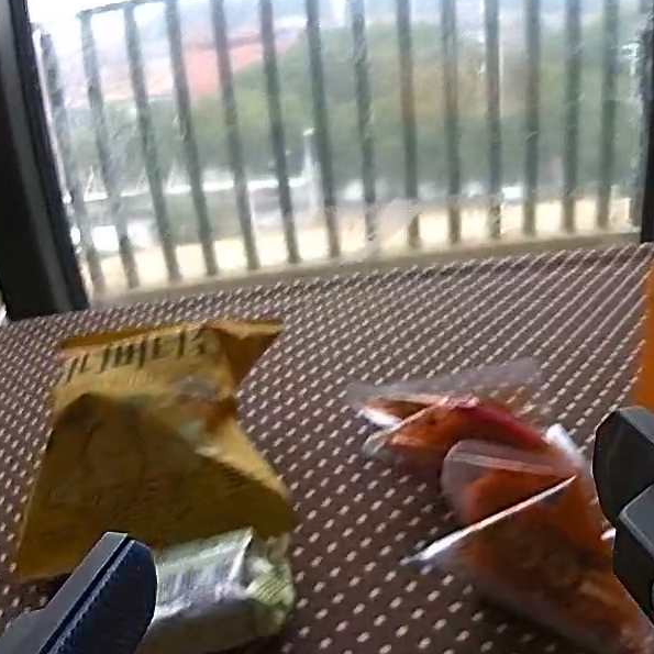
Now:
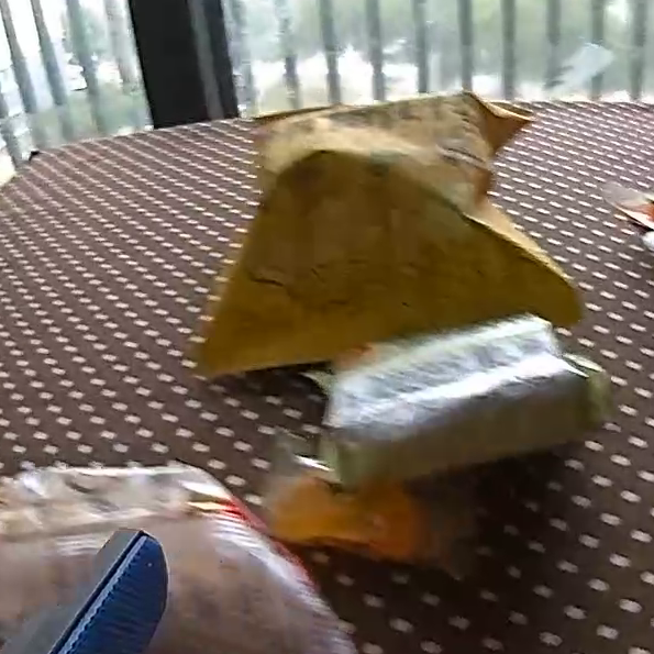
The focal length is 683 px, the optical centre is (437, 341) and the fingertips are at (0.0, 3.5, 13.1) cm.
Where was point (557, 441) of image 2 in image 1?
[240, 642]
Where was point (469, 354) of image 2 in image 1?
[180, 576]
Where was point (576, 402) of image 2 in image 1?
[245, 619]
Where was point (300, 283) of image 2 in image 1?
[82, 504]
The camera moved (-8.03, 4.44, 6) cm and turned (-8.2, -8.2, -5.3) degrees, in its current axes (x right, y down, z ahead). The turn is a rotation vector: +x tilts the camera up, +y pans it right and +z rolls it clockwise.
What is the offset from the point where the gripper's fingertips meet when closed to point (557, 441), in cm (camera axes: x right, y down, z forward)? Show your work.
Match in image 1: (240, 642)
Lens distortion: too large to triangulate
Depth by eye: about 18.6 cm
Right of the camera = (x - centre x) * depth / focal length = (557 - 437) * 18.6 / 683 = 3.3 cm
Down from the camera = (y - centre y) * depth / focal length = (441 - 341) * 18.6 / 683 = 2.7 cm
Offset = (right, down, depth) - fingertips = (3.3, 2.7, 18.6) - (0.0, 3.5, 13.1) = (3.3, -0.8, 5.5) cm
Between the fingers? no
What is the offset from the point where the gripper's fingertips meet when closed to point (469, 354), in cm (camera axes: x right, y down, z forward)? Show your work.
Match in image 1: (180, 576)
Lens distortion: too large to triangulate
Depth by eye: about 20.7 cm
Right of the camera = (x - centre x) * depth / focal length = (469 - 437) * 20.7 / 683 = 1.0 cm
Down from the camera = (y - centre y) * depth / focal length = (354 - 341) * 20.7 / 683 = 0.4 cm
Offset = (right, down, depth) - fingertips = (1.0, 0.4, 20.7) - (0.0, 3.5, 13.1) = (1.0, -3.1, 7.6) cm
Between the fingers? no
